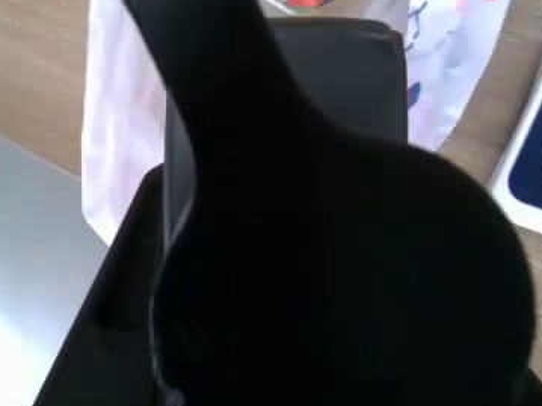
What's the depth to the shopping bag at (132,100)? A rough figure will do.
11 inches
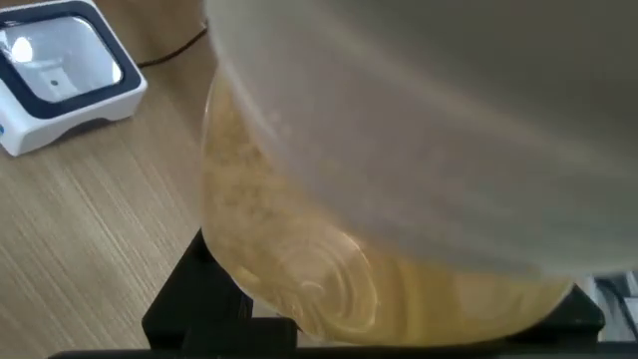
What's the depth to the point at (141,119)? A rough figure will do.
14 inches
